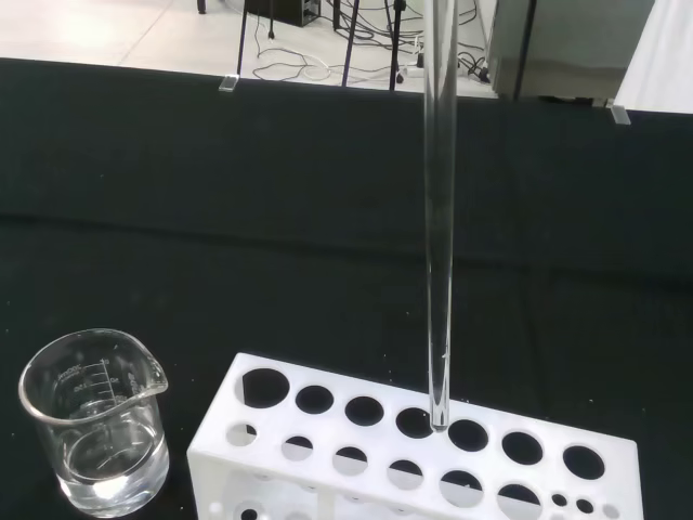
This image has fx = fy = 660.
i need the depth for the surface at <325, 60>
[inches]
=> Approx. 103.7in
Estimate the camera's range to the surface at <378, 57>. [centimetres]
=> Approx. 265.5cm
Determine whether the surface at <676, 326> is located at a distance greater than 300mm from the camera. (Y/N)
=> Y
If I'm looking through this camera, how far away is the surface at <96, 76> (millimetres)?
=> Approx. 841mm
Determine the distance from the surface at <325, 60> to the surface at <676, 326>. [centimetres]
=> Approx. 228.1cm
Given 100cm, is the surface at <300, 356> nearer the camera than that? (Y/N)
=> Y
